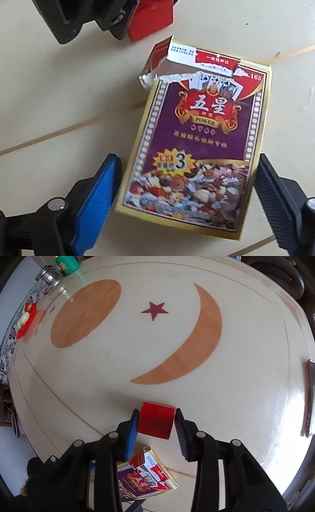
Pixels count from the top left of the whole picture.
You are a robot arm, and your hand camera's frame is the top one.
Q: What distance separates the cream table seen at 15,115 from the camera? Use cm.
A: 14.5 cm
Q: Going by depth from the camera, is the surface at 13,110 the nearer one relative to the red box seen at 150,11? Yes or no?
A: no
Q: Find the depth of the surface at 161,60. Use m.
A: 0.118 m
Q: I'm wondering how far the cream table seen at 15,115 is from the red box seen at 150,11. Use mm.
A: 114 mm
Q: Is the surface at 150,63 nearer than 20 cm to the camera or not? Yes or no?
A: yes
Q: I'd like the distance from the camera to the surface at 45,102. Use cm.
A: 14.5 cm
